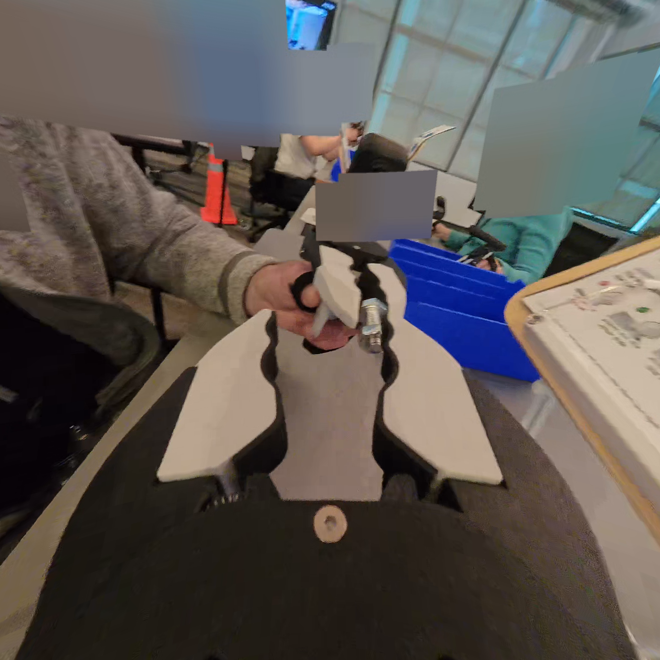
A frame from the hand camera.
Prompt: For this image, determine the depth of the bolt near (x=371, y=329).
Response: The depth is 156 millimeters.

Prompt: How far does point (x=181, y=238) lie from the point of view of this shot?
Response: Roughly 367 millimeters from the viewpoint.

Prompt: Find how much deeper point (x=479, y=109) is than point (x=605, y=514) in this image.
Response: That's about 3739 millimeters.

